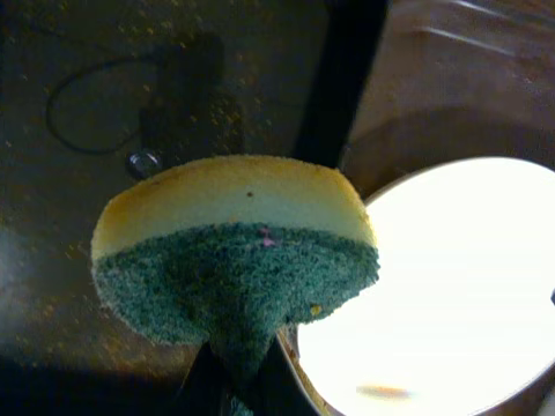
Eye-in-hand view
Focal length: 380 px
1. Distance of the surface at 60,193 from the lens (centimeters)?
18.0cm.
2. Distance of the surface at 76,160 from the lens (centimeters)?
17.6cm.
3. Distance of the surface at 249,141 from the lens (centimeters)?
19.1cm.
